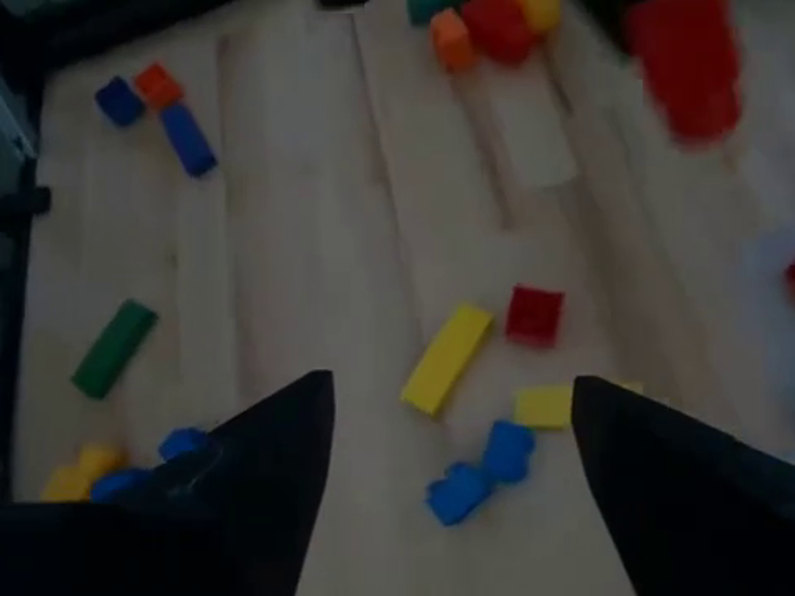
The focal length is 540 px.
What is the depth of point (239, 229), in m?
0.43
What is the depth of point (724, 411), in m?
0.31
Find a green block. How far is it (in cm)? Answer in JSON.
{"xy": [111, 353], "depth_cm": 40.3}
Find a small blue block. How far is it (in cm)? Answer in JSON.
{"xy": [457, 494], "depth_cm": 29.7}
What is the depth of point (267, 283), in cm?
41.0
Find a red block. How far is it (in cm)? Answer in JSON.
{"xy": [534, 308], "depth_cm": 33.2}
